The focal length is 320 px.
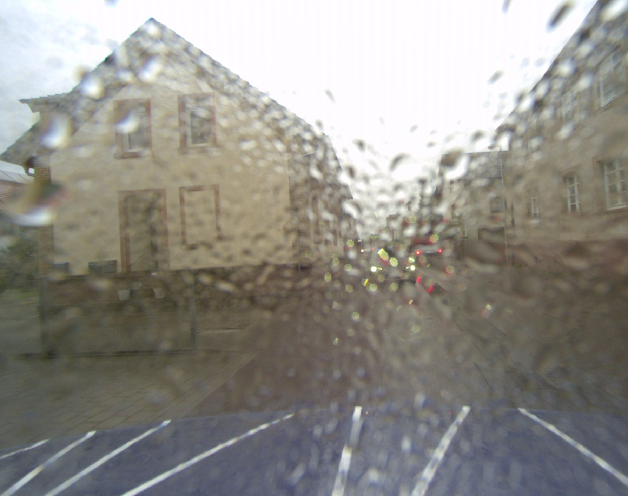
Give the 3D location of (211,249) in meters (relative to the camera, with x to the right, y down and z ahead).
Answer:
(-3.21, 0.06, 10.94)

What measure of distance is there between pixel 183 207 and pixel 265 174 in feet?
9.67

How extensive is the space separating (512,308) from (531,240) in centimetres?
768

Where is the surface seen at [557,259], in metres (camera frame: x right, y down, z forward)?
(8.95, 0.45, 10.54)

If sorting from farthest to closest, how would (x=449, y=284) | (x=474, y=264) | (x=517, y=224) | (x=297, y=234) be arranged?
(x=474, y=264) → (x=517, y=224) → (x=449, y=284) → (x=297, y=234)

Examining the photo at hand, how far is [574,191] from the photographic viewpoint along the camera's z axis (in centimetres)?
1001

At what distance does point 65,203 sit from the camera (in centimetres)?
1204

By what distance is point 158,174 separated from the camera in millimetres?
11401

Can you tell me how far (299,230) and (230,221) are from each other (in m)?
2.30

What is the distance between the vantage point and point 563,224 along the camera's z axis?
1016cm

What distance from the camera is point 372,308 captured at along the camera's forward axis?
27.0 feet

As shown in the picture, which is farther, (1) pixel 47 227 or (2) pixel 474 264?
(2) pixel 474 264

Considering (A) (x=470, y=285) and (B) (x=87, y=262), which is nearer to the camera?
(A) (x=470, y=285)

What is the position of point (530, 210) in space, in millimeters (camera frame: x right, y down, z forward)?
(9558, -1655, 12836)

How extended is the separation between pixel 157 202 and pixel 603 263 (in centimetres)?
1496

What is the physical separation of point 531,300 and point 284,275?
23.5 ft

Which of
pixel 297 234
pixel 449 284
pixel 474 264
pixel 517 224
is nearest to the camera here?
pixel 297 234

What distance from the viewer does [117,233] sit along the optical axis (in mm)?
11655

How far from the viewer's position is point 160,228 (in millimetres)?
13029

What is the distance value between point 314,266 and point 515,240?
1043 cm

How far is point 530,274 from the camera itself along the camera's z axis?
39.1 feet

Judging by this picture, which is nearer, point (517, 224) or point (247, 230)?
point (247, 230)

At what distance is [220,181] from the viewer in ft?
35.9
